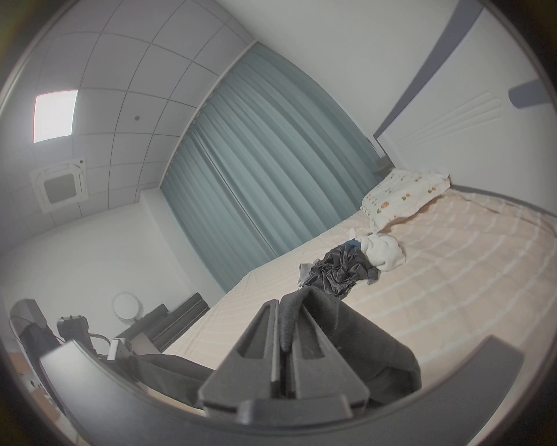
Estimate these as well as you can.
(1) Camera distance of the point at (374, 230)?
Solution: About 0.66m.
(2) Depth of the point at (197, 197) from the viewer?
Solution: About 2.40m.
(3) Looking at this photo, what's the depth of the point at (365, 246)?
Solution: About 0.47m.
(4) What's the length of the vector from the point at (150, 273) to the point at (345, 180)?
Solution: About 3.53m.
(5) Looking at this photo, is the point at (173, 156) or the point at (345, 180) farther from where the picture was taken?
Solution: The point at (173, 156).
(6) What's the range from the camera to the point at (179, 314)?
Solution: About 2.02m.
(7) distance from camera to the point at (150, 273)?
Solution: About 2.24m.
